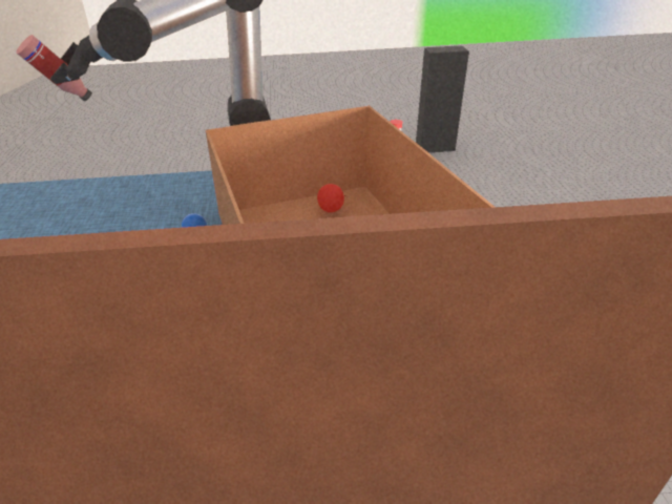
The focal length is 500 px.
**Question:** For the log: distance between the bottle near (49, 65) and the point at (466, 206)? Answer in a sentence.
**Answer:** The direct distance between the bottle near (49, 65) and the point at (466, 206) works out to 950 millimeters.

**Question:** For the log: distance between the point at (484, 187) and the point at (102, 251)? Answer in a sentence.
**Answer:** The direct distance between the point at (484, 187) and the point at (102, 251) works out to 2655 millimeters.

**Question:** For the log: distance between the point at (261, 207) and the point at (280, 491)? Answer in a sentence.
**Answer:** The direct distance between the point at (261, 207) and the point at (280, 491) works out to 866 millimeters.

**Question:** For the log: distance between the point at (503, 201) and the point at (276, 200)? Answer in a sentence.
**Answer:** The direct distance between the point at (503, 201) and the point at (276, 200) works out to 1703 millimeters.

